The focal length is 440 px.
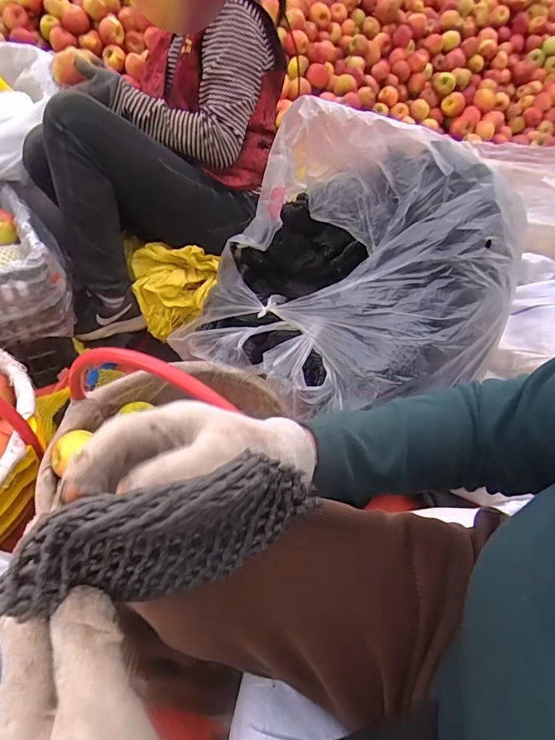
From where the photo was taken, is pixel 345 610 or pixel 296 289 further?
pixel 296 289

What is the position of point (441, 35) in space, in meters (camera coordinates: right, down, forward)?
(0.639, -1.306, 1.734)

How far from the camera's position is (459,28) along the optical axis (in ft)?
5.963

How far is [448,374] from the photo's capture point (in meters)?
0.608

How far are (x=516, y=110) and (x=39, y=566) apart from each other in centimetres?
232.1

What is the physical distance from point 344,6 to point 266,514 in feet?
7.042

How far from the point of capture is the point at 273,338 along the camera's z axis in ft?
2.611

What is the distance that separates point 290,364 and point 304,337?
0.153 feet

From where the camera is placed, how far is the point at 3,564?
16.89 inches

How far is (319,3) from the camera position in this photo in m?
1.651

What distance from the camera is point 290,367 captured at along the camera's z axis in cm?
67.5

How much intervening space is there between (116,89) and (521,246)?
36.79 inches

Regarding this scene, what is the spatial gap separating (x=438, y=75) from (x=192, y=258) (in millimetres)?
1411

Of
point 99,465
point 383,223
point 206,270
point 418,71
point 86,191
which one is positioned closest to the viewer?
point 99,465

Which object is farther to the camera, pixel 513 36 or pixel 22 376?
pixel 513 36

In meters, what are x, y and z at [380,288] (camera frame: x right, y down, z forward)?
(0.147, -0.116, 0.634)

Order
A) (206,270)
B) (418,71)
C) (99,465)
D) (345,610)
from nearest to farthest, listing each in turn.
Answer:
(99,465), (345,610), (206,270), (418,71)

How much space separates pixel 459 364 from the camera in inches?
24.15

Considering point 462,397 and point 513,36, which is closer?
point 462,397

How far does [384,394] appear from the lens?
586 mm

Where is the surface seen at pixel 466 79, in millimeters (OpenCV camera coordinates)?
(770, -1184, 1809)

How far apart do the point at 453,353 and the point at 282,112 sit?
1.255 meters

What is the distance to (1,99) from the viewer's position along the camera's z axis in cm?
96.3
